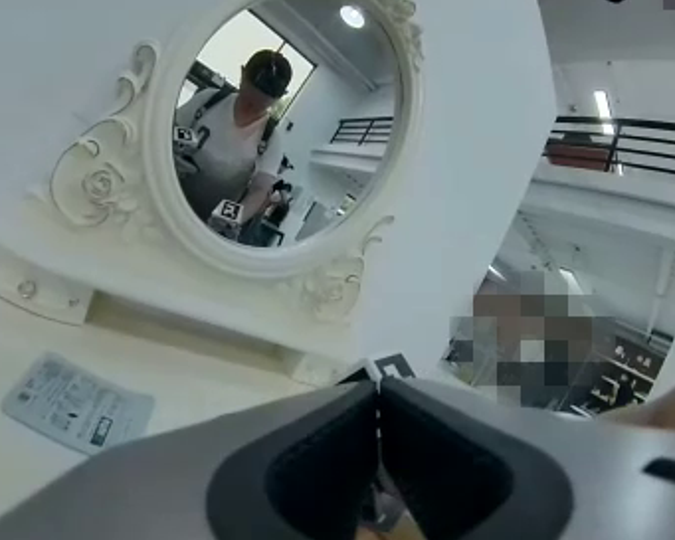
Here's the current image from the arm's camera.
The spot at (436, 275) sits 91 cm from the camera.
Between the spot at (173, 119) and the spot at (408, 315), the one that comes first in depth is the spot at (173, 119).
The vector from the spot at (173, 119) to the spot at (436, 275) has a length of 80 cm.
